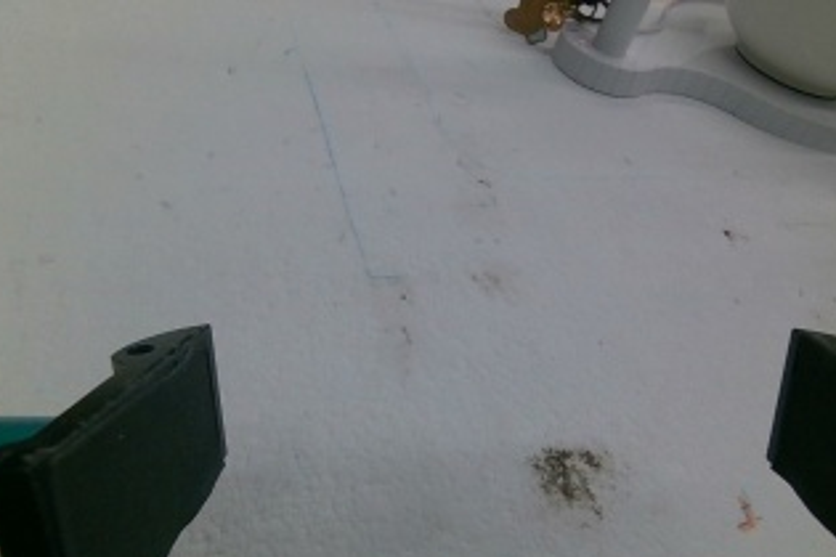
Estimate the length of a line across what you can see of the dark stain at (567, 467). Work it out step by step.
Real size ≈ 1.6 cm
Edge pixels: (564, 504), (570, 448)
Size in the image = √((570 - 564)² + (504 - 448)²) = 56 px
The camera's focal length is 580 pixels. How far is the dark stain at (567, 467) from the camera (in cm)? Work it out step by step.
Distance = focal length × real size / size in the image = 580 × 1.6 / 56 = 16.6 cm
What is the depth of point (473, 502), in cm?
15.4
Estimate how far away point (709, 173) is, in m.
0.293
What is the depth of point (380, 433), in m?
0.161
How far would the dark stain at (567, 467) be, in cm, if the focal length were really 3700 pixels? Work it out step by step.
Distance = focal length × real size / size in the image = 3700 × 1.6 / 56 = 105.7 cm
